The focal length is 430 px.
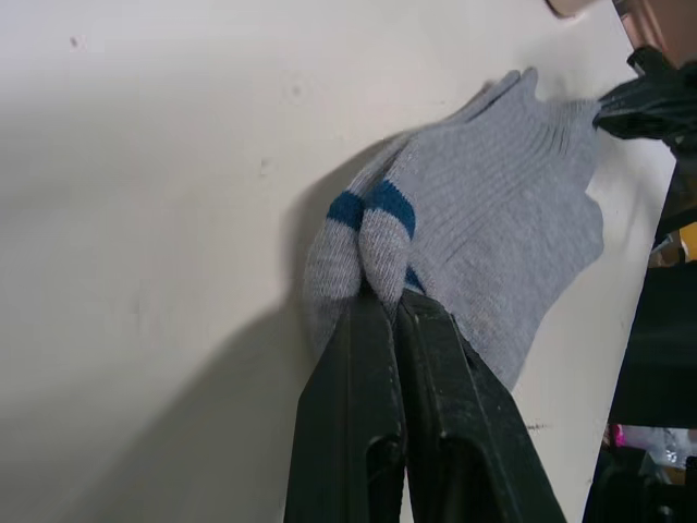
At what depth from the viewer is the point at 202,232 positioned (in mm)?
99

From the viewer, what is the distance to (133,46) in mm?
101

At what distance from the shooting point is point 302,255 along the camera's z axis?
11.4 cm

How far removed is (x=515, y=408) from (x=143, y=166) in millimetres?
89

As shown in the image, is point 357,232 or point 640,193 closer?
point 357,232

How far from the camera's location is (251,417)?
0.311 feet

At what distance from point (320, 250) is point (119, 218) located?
0.140 ft

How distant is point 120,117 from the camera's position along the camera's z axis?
0.095 meters

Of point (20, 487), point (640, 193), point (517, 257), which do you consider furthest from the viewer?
point (640, 193)

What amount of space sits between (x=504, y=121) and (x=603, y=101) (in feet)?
0.283

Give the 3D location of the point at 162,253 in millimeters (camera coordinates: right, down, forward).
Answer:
(-40, -2, 93)

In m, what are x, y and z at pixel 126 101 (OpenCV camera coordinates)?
(-0.050, -0.036, 0.097)

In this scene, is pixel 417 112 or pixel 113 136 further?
pixel 417 112

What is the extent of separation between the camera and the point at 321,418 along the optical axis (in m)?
0.061

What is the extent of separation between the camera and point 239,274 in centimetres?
10.2

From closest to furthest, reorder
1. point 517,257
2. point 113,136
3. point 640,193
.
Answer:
point 113,136, point 517,257, point 640,193

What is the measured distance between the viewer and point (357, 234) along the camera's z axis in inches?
3.82

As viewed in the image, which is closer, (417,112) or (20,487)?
(20,487)

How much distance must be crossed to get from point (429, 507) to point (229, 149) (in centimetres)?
9.1

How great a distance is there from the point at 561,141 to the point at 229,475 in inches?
8.09

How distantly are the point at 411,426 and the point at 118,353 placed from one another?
5.7 centimetres

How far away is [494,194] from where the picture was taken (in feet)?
0.513

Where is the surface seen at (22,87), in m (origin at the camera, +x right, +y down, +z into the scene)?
(-0.064, -0.034, 0.084)
